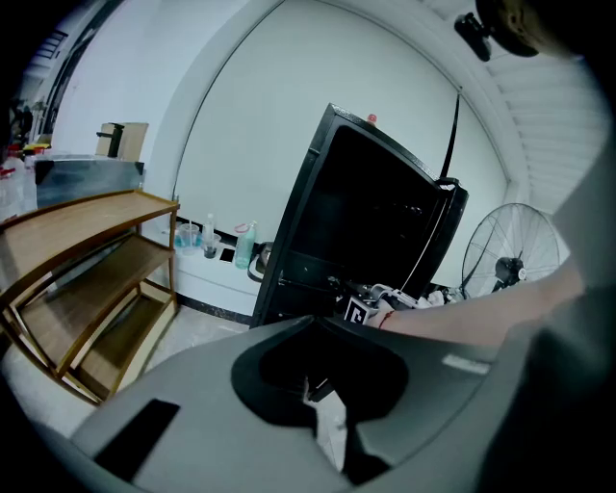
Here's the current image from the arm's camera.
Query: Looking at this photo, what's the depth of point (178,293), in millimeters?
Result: 701 millimetres.
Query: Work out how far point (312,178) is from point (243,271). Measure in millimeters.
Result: 672 millimetres.
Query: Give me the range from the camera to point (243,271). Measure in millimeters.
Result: 752 millimetres.
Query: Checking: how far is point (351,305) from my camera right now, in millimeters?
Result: 248 millimetres.
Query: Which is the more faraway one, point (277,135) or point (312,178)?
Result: Point (277,135).
